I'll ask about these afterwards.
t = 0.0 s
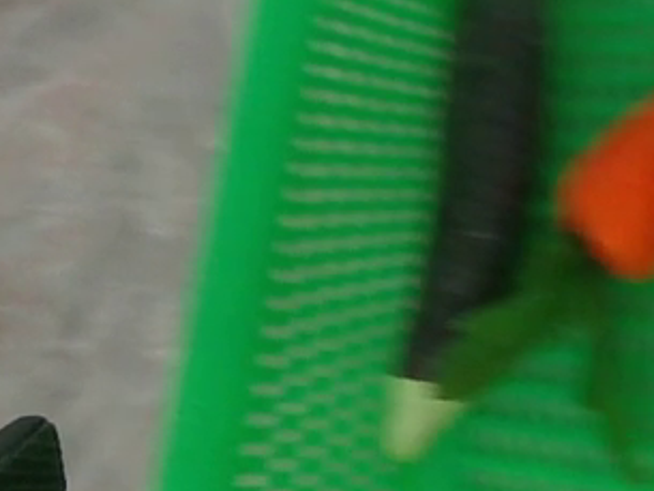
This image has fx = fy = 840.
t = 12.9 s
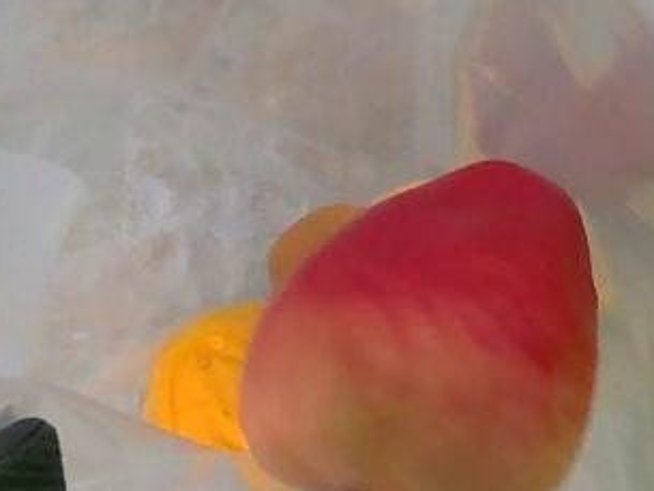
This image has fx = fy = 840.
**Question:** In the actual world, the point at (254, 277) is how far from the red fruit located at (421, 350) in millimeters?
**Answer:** 218 mm

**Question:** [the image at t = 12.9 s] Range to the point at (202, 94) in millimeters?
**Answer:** 377 mm

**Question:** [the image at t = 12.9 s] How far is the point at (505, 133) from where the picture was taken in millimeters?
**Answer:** 330 mm

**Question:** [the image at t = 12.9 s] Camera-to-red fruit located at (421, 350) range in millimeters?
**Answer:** 138 mm

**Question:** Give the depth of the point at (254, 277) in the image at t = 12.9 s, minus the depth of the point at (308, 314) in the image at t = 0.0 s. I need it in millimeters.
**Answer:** 124 mm

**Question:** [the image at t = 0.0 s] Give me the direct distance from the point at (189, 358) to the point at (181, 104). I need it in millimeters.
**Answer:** 173 mm

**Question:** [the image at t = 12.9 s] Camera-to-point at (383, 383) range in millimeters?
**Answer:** 138 mm

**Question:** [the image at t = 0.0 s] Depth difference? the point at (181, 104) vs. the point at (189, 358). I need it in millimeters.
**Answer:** 147 mm

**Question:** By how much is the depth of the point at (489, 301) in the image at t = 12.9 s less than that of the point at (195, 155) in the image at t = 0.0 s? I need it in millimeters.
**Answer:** 203 mm

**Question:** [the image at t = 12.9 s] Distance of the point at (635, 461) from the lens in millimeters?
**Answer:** 292 mm

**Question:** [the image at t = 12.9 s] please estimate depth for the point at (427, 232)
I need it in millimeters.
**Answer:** 152 mm

